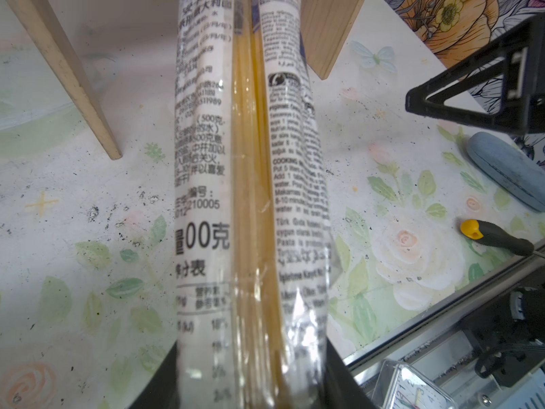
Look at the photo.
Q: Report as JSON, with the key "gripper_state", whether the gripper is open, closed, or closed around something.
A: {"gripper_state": "closed around something"}
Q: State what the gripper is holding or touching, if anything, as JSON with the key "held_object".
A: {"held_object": "clear plastic packet of long yellow sticks resembling dry spaghetti"}
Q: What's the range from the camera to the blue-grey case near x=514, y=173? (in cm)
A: 40.6 centimeters
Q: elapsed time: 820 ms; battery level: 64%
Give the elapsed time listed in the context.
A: 820 ms
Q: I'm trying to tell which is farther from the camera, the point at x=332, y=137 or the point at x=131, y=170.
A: the point at x=332, y=137
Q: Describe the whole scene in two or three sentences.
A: A clear plastic packet of long yellow sticks that look like dry spaghetti, printed with black text, is held upright in front of the camera. Behind it is a pale surface with a faded floral pattern, with wooden legs or panels near the top. On the right are a black angular frame, a blue-grey rounded object, a small yellow and black item, and a metal-edged area with various bits in it.
